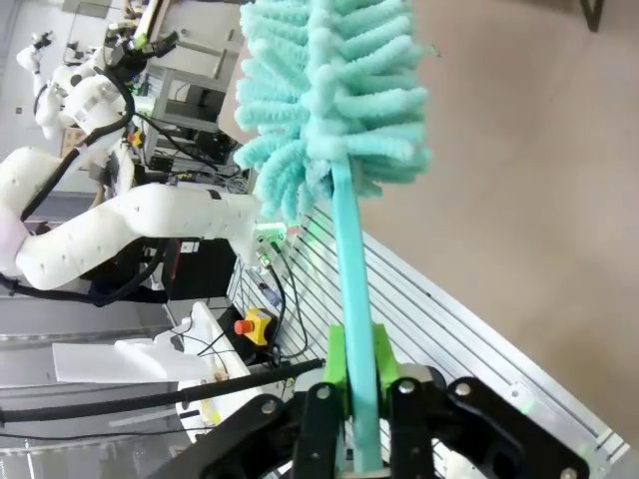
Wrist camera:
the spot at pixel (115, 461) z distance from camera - 2.21 metres
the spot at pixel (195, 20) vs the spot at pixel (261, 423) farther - the spot at pixel (195, 20)
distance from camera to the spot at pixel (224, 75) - 2.76 metres
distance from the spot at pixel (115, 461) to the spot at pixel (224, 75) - 3.28 metres
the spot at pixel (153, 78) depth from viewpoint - 1.90 metres
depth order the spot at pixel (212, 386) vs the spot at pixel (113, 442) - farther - the spot at pixel (113, 442)
